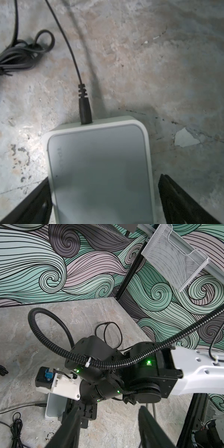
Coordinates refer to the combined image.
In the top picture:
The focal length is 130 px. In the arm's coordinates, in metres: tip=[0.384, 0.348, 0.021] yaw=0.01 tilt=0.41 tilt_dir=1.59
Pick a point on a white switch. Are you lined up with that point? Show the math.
White switch: pixel (93, 151)
Spot straight below the gripper: (105, 182)
Offset right in the picture ≈ -0.008 m
Offset up in the picture ≈ 0.027 m
Picture right, in the arm's axes = (cos(yaw), sin(yaw)) = (cos(0.01), sin(0.01)) = (1.000, 0.010)
Picture up, in the arm's axes = (-sin(yaw), cos(yaw)) = (-0.010, 1.000)
Move = offset right · picture right + offset up · picture up = -0.008 · (1.000, 0.010) + 0.027 · (-0.010, 1.000) = (-0.008, 0.027) m
New position = tip + move = (0.384, 0.348) + (-0.008, 0.027) = (0.376, 0.375) m
Length of the move = √((-0.008)² + 0.027²) = 0.028 m
Lined up (within 0.02 m)? 0.028 ≥ 0.02, so no
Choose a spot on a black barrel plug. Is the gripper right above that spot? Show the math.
Black barrel plug: pixel (85, 110)
Spot straight below the gripper: (105, 182)
Offset right in the picture ≈ -0.013 m
Offset up in the picture ≈ 0.050 m
Picture right, in the arm's axes = (cos(yaw), sin(yaw)) = (cos(0.01), sin(0.01)) = (1.000, 0.010)
Picture up, in the arm's axes = (-sin(yaw), cos(yaw)) = (-0.010, 1.000)
Move = offset right · picture right + offset up · picture up = -0.013 · (1.000, 0.010) + 0.050 · (-0.010, 1.000) = (-0.013, 0.050) m
New position = tip + move = (0.384, 0.348) + (-0.013, 0.050) = (0.371, 0.398) m
Length of the move = √((-0.013)² + 0.050²) = 0.052 m
Lined up (within 0.02 m)? 0.052 ≥ 0.02, so no
